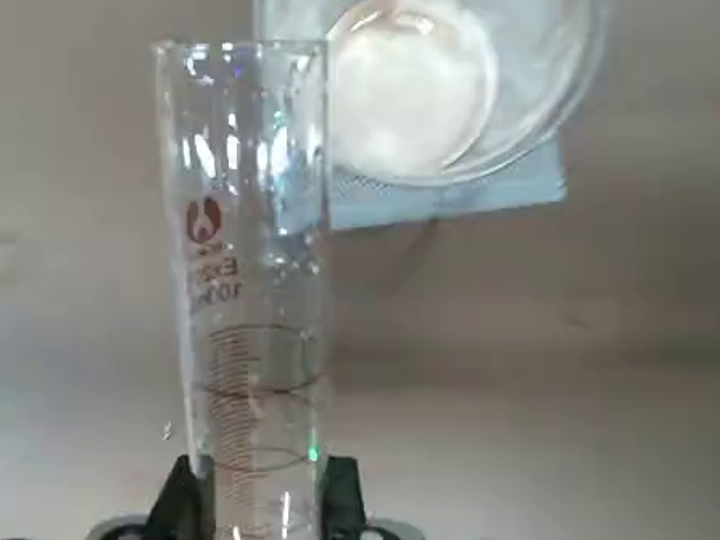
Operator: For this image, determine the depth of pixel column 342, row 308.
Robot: That's 42 cm.
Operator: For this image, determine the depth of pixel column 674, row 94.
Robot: That's 41 cm.
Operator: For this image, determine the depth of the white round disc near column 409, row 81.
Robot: That's 28 cm.
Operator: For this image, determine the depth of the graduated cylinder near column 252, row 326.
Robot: That's 12 cm.
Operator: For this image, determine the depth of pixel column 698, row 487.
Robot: That's 44 cm.
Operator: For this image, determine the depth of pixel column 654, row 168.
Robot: That's 42 cm.
